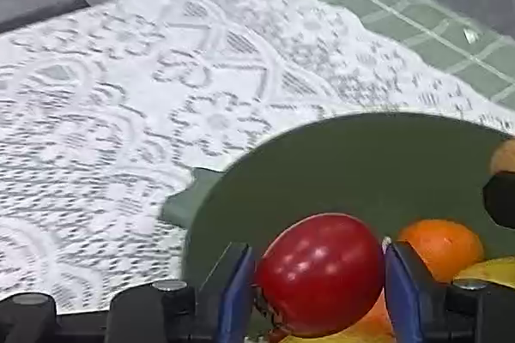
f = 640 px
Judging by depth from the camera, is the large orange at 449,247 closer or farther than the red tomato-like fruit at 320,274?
farther

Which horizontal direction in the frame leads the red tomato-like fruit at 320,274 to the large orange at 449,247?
right

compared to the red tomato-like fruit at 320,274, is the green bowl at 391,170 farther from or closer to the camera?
farther

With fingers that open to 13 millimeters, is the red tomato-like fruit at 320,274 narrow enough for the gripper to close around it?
no

